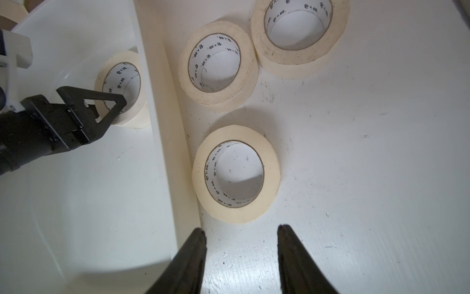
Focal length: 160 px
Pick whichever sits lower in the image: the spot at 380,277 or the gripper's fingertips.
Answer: The spot at 380,277
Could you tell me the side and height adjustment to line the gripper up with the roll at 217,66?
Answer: Left 34 millimetres, then up 74 millimetres
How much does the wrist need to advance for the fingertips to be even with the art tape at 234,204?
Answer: 99 millimetres
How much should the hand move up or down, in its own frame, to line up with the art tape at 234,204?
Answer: Down 76 millimetres
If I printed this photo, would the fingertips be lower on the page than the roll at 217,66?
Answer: Yes
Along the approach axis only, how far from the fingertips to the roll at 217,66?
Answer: 229 millimetres
